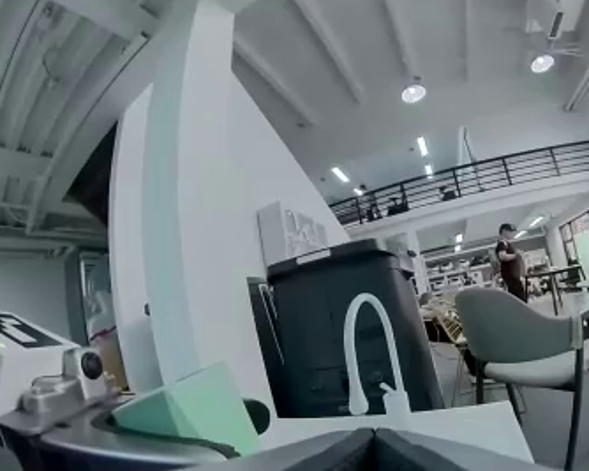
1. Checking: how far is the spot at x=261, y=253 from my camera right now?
approx. 2.43 m
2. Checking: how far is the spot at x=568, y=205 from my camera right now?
approx. 4.09 m
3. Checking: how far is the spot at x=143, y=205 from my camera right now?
approx. 0.87 m
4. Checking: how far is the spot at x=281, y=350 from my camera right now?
approx. 0.99 m
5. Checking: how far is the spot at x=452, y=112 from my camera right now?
approx. 5.31 m
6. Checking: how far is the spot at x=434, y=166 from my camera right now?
approx. 5.91 m
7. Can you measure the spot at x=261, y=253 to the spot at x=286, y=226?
approx. 0.32 m
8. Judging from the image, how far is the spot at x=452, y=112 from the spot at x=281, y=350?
approx. 6.51 m
